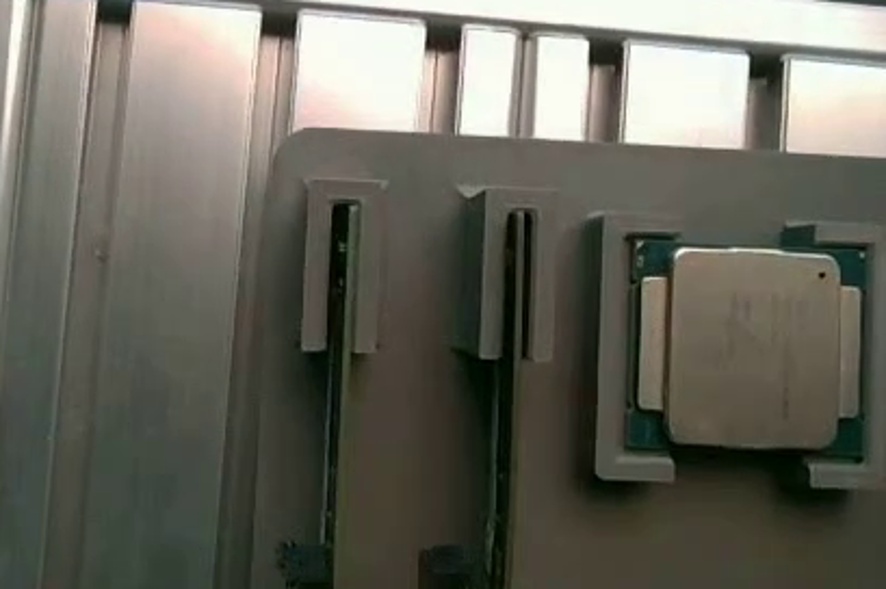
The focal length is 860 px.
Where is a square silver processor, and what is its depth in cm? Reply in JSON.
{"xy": [754, 312], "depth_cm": 18.3}
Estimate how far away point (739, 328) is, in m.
0.18
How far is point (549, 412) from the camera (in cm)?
19.5
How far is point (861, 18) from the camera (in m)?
0.21
